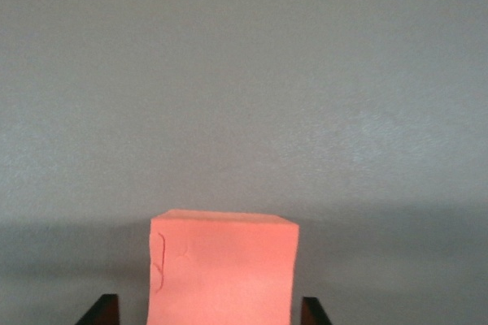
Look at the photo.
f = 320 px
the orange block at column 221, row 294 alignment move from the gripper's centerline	right: 0.007 m and up: 0.029 m
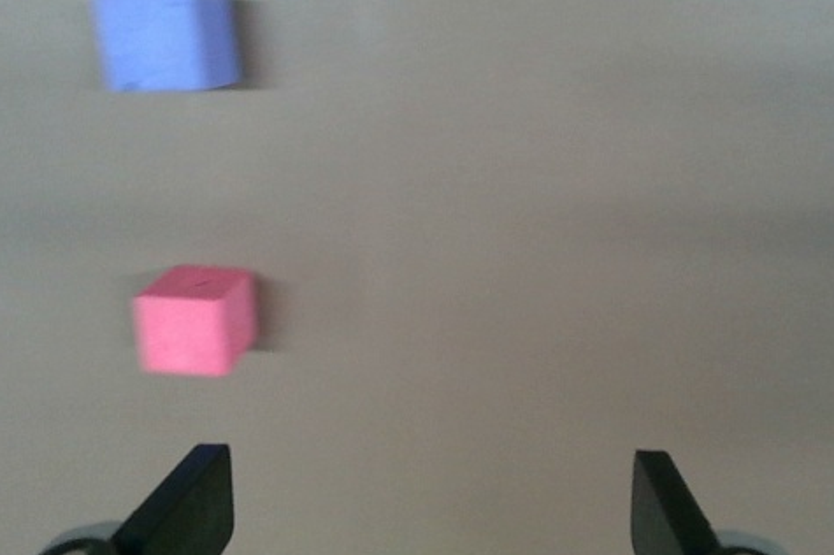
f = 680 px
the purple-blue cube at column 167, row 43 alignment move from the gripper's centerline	left: 0.180 m and up: 0.155 m
